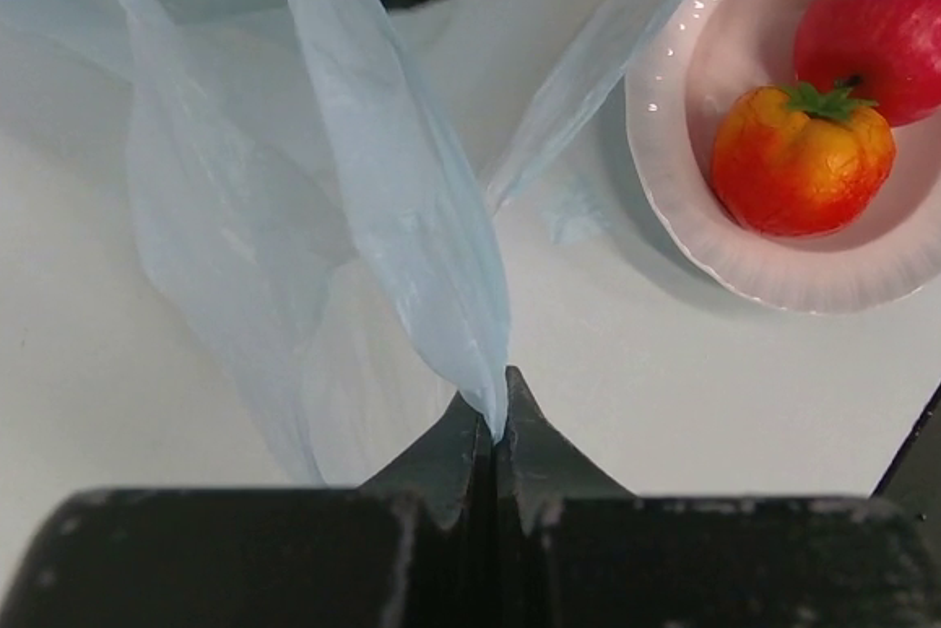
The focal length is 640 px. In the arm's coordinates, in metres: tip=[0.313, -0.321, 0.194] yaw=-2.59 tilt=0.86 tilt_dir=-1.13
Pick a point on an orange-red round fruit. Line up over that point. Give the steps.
Orange-red round fruit: at (800, 161)
Going straight down, the gripper lands at: (456, 329)
Offset right in the picture ~ 0.141 m
Offset up in the picture ~ 0.073 m
Picture right, in the arm's axes = (cos(yaw), sin(yaw)) = (cos(-2.59), sin(-2.59)) = (-0.852, -0.524)
Picture up, in the arm's axes = (-sin(yaw), cos(yaw)) = (0.524, -0.852)
Move = offset right * picture right + offset up * picture up = 0.141 * (-0.852, -0.524) + 0.073 * (0.524, -0.852) = (-0.082, -0.136) m
Target = tip + move = (0.313, -0.321) + (-0.082, -0.136) = (0.231, -0.457) m
Length of the move = sqrt((-0.082)**2 + (-0.136)**2) = 0.159 m
Lined up to begin with (within 0.02 m)? 0.159 >= 0.02, so no
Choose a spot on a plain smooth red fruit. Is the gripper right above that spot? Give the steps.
Plain smooth red fruit: at (894, 12)
Going straight down, the gripper lands at: (456, 329)
Offset right in the picture ~ 0.183 m
Offset up in the picture ~ 0.137 m
Picture right, in the arm's axes = (cos(yaw), sin(yaw)) = (cos(-2.59), sin(-2.59)) = (-0.852, -0.524)
Picture up, in the arm's axes = (-sin(yaw), cos(yaw)) = (0.524, -0.852)
Move = offset right * picture right + offset up * picture up = 0.183 * (-0.852, -0.524) + 0.137 * (0.524, -0.852) = (-0.084, -0.213) m
Target = tip + move = (0.313, -0.321) + (-0.084, -0.213) = (0.229, -0.534) m
Length of the move = sqrt((-0.084)**2 + (-0.213)**2) = 0.229 m
Lined up (within 0.02 m)? 0.229 >= 0.02, so no
